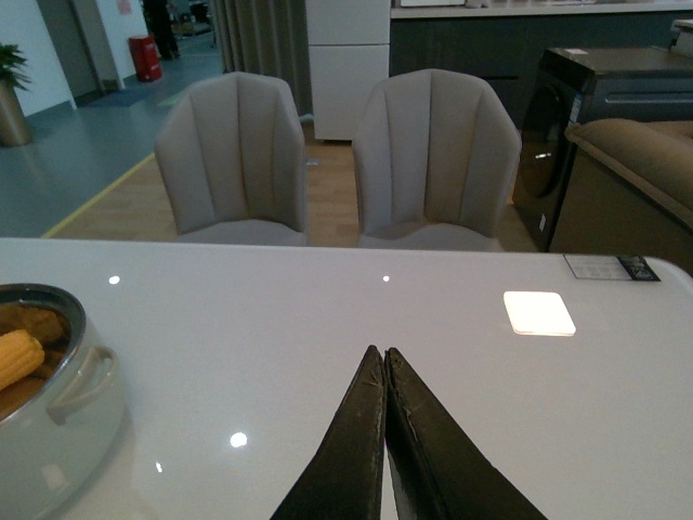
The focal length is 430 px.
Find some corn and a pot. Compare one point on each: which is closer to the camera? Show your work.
Corn: at (23, 354), depth ≈ 46.4 cm
Pot: at (56, 438), depth ≈ 37.0 cm
Depths: 37.0 < 46.4
Closer: pot
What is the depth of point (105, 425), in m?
0.43
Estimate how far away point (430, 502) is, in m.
0.06
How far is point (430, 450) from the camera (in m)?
0.07
